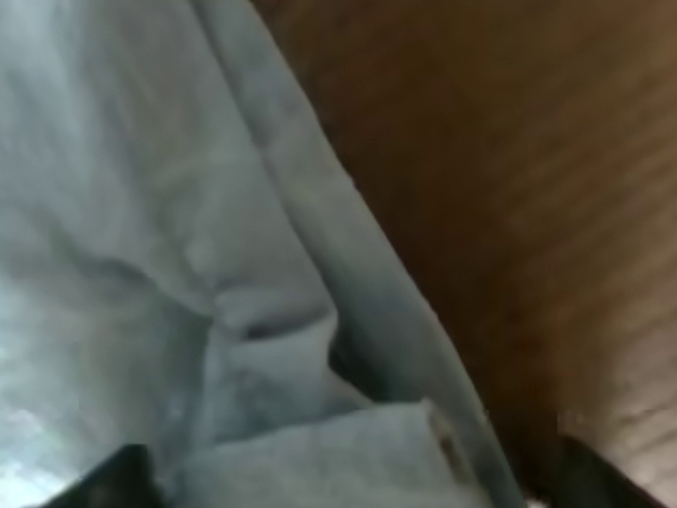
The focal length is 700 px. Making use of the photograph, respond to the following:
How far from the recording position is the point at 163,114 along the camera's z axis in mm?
89

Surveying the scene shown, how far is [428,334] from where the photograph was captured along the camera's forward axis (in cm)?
9.3

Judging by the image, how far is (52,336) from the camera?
95mm

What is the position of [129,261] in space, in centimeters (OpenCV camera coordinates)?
(-2.8, 0.1, 9.3)

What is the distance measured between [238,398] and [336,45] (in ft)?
0.157

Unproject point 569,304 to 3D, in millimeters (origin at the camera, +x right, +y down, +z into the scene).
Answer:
(31, 7, 93)

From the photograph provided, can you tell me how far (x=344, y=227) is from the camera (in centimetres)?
9.0

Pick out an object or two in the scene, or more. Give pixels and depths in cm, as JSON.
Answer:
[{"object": "shirt", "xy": [312, 485], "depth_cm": 8.7}]

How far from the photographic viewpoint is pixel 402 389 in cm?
9.3

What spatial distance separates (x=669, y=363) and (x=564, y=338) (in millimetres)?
15

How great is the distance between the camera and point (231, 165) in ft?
0.293

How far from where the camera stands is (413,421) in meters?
0.086

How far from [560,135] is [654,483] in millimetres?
51

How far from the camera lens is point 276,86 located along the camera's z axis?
88mm
